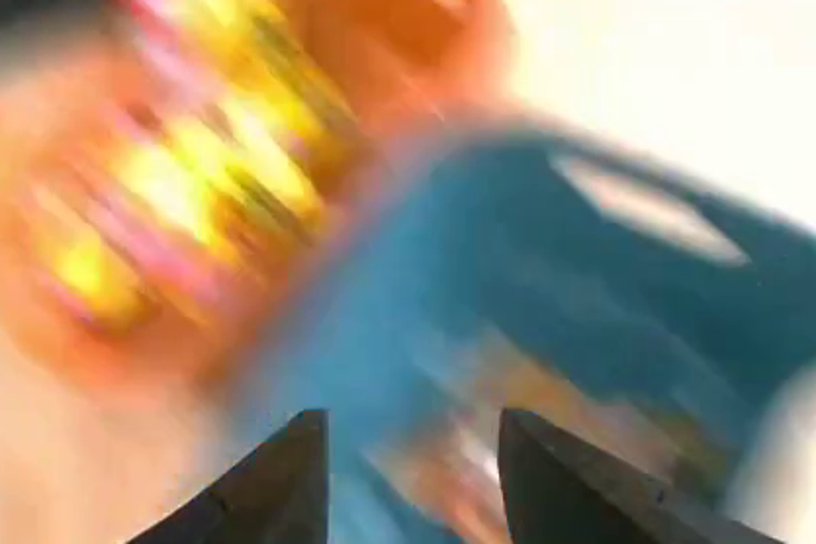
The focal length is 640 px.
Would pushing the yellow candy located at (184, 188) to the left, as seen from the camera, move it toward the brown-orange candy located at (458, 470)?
No
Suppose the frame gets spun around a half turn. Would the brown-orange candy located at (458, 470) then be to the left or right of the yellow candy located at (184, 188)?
Left
